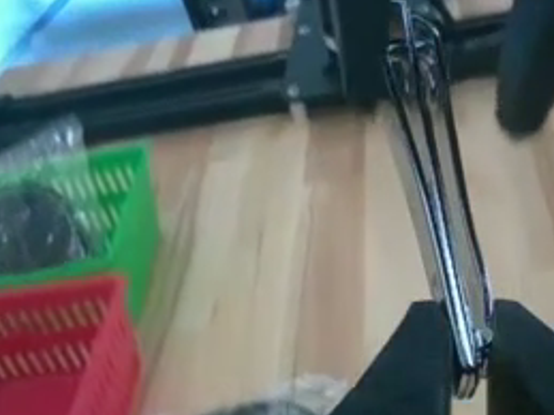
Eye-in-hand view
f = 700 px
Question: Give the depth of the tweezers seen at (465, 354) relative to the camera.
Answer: 8.7 cm.

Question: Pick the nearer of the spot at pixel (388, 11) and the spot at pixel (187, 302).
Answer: The spot at pixel (388, 11).

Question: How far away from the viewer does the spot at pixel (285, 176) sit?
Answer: 48.9 cm.

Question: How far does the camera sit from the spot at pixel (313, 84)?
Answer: 53.3 cm.

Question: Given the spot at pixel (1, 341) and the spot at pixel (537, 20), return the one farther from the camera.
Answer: The spot at pixel (1, 341).

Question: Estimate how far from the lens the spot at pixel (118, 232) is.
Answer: 39.6 cm.

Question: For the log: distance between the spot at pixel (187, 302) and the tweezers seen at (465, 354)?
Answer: 33.9 cm.

